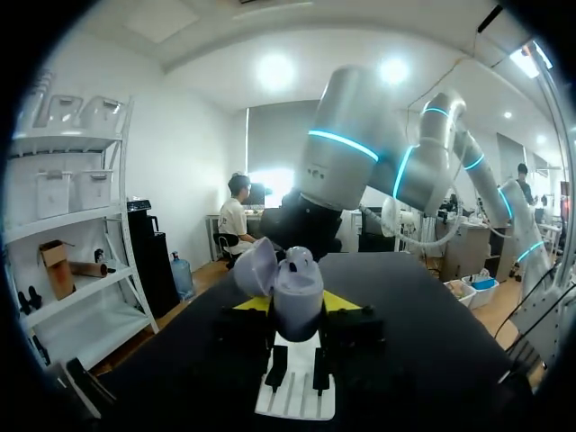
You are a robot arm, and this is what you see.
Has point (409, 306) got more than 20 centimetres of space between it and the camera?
Yes.
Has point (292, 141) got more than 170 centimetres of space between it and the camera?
Yes.
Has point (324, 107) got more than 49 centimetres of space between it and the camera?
No.
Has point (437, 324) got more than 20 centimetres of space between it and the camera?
Yes.
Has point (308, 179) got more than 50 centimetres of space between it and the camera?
No.
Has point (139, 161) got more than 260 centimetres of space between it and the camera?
No.
